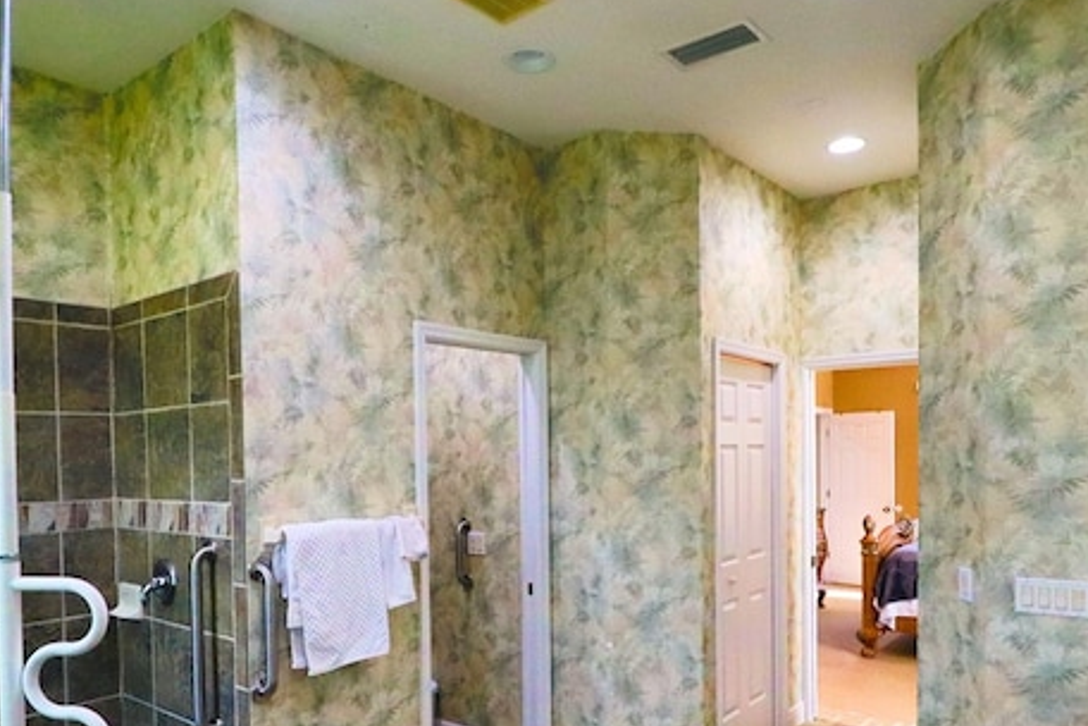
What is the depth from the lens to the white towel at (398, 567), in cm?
297.7
